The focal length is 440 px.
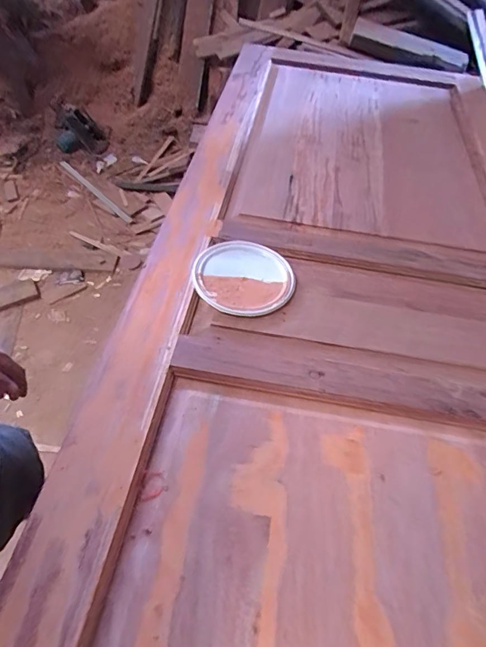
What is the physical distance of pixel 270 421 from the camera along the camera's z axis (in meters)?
0.608

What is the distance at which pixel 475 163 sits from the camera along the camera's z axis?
1.140 m

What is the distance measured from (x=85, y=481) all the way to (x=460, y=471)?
1.587ft

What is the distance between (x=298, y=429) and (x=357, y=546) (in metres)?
0.158

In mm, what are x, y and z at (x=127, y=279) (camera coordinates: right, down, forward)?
(-529, -203, 1988)

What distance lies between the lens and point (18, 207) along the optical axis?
235.1 cm

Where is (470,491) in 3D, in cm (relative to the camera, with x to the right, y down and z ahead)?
(29.5, 21.9, 56.5)

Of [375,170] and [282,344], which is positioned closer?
[282,344]

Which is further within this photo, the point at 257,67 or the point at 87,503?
the point at 257,67

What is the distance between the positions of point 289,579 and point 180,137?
251.8cm

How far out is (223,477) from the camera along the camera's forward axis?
21.80 inches

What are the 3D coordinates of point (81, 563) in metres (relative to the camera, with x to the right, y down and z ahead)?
(-0.175, 0.260, 0.471)

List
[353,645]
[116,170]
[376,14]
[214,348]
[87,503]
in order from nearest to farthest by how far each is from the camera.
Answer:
[353,645], [87,503], [214,348], [376,14], [116,170]

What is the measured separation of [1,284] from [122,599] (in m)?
1.822

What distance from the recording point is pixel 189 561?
1.601ft

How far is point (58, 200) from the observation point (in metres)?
2.378

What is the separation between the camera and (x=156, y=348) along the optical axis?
66.6cm

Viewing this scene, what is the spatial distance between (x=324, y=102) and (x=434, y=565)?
130.2 centimetres

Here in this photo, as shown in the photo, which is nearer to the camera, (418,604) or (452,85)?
(418,604)

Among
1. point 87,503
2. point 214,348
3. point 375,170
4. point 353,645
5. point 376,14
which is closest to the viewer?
point 353,645

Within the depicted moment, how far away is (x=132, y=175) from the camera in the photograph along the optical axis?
2.523 meters

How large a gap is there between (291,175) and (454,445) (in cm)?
71.5

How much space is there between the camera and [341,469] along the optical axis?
0.570 meters
